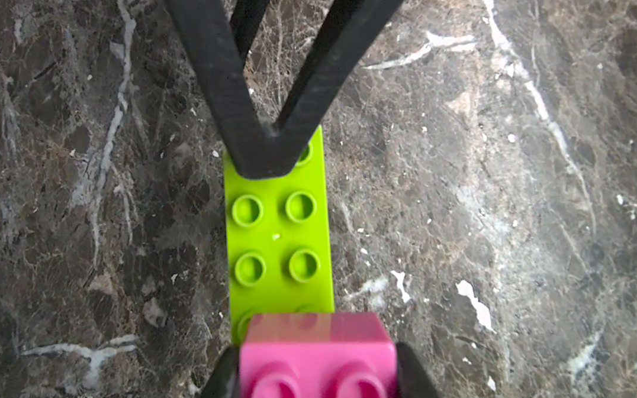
Please verify whether the lens is less than 17 centimeters from the surface at column 474, row 191. (Y/N)
N.
Please verify whether the lens is less than 6 centimeters from the surface at column 203, row 48. (Y/N)
N.
Please verify whether the lens is less than 10 centimeters from the surface at column 241, row 285. (Y/N)
N.
Please verify whether the lens is less than 50 centimeters from the surface at column 464, row 306. (Y/N)
Y.
Please verify whether the lens is less than 20 centimeters from the surface at column 98, row 301. (Y/N)
N.
Please verify whether the lens is less than 37 centimeters from the surface at column 127, row 220. (Y/N)
Y.
